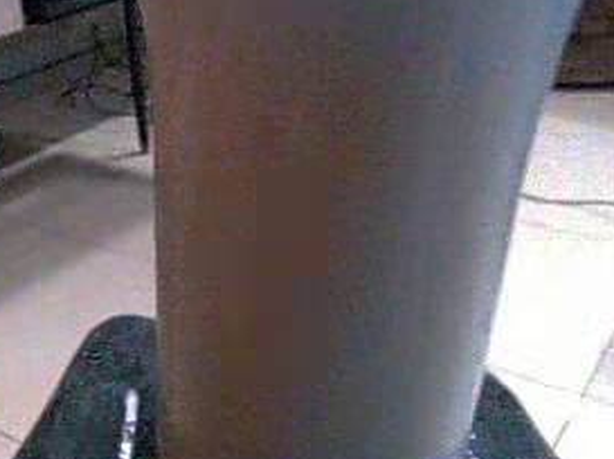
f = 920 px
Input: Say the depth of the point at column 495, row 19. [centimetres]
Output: 4.9 centimetres
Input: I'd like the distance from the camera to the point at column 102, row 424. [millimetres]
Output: 66 millimetres
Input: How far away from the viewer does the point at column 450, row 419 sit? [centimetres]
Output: 5.5 centimetres
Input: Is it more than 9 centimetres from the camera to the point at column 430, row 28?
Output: no
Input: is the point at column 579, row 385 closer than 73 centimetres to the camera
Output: no
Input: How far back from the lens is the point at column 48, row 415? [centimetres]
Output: 6.9 centimetres
